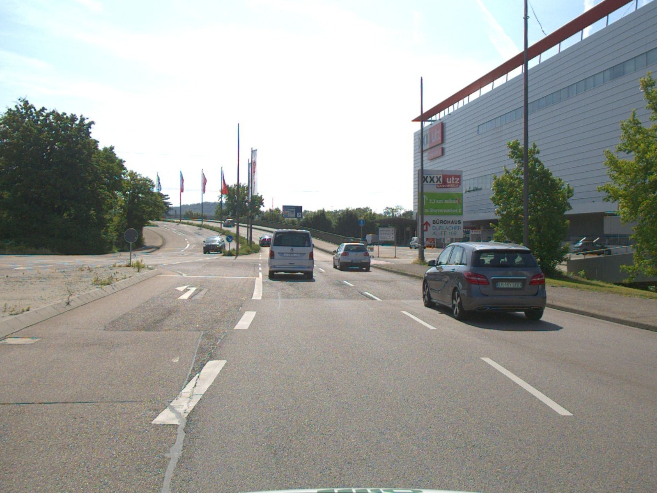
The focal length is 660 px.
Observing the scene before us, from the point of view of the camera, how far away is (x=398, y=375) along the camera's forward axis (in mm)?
7521

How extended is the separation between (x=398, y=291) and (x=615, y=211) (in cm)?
1103

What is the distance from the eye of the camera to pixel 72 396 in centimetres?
638

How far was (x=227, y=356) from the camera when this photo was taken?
8642mm

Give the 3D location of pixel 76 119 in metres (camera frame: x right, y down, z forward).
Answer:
(-26.74, -12.86, 70.63)

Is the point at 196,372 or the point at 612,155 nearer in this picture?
the point at 196,372

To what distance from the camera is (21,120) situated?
72072 mm

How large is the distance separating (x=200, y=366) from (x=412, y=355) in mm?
2782

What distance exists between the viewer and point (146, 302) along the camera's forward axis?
15.2 m

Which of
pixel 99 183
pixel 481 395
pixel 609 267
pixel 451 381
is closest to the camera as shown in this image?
pixel 481 395

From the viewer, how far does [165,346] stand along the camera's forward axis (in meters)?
9.32

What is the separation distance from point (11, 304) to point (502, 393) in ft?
32.5

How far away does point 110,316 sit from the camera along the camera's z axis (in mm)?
12707

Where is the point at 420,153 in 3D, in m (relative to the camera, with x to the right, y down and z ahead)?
(5.73, -5.55, 41.19)

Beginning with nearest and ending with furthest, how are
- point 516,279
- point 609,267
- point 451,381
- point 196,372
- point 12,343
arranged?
point 451,381, point 196,372, point 12,343, point 516,279, point 609,267

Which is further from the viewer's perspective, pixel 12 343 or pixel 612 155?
pixel 612 155

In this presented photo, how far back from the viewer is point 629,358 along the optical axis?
342 inches

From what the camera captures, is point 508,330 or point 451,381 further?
point 508,330

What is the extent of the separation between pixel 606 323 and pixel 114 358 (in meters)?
9.12

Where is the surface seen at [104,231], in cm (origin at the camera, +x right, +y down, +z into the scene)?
(-2372, -153, 7058)

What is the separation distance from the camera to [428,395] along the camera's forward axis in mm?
6544

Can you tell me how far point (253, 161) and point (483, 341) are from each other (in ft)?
229

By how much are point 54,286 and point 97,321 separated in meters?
6.35
